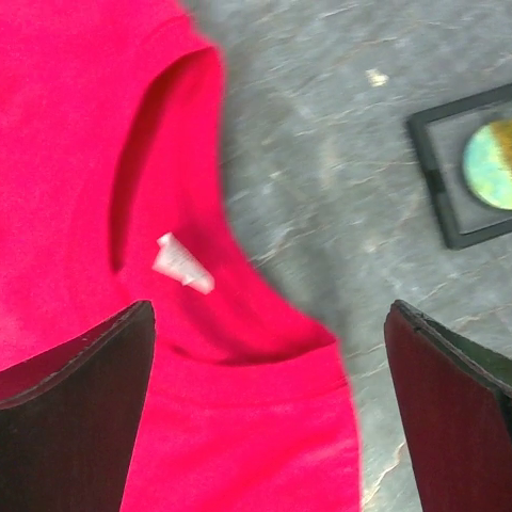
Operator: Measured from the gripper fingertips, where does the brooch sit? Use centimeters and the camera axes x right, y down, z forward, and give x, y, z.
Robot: (11.4, -6.1, 6.8)
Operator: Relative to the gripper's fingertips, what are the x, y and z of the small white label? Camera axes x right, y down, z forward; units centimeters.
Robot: (-4.0, -1.4, 6.1)
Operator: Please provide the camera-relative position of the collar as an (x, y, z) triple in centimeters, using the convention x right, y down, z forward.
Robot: (-4.5, -2.5, 21.3)
